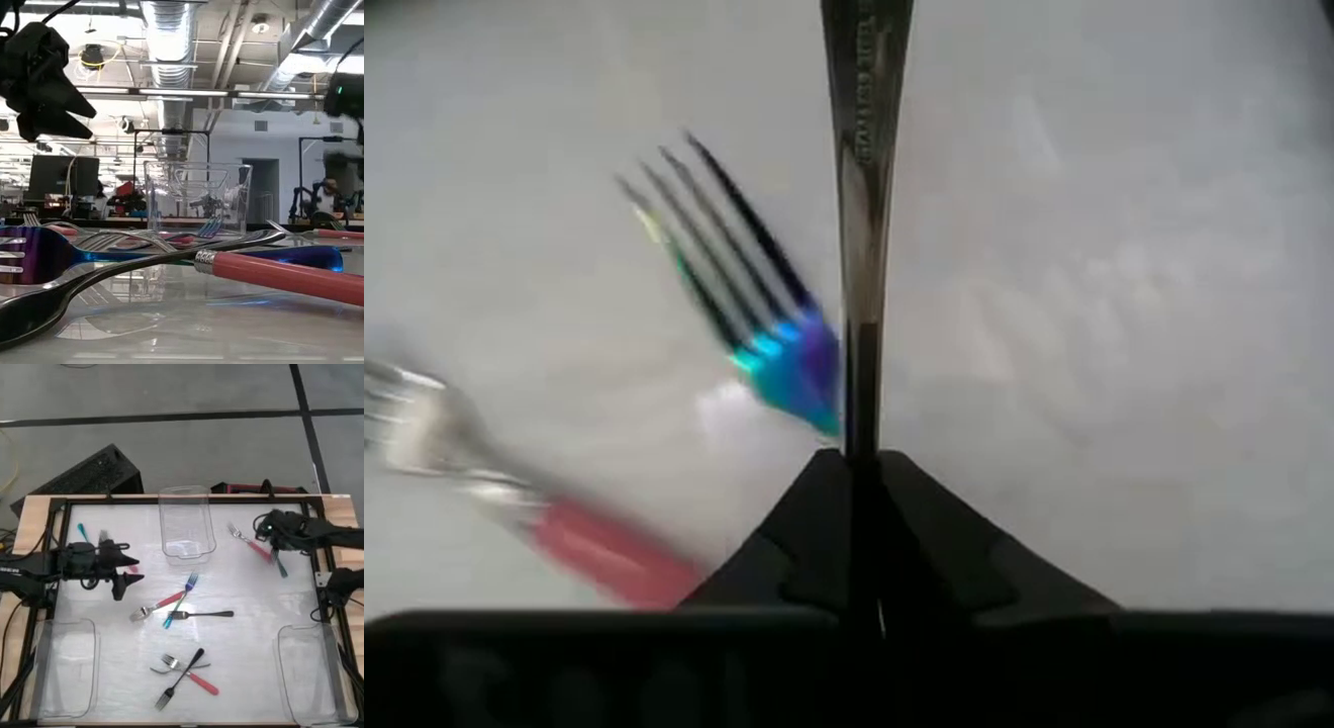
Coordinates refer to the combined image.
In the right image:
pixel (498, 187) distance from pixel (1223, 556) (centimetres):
19
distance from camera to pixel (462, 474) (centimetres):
17
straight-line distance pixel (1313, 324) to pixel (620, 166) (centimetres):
16
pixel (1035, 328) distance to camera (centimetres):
14
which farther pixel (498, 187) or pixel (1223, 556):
pixel (498, 187)
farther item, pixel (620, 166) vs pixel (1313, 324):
pixel (620, 166)
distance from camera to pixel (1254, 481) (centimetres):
13
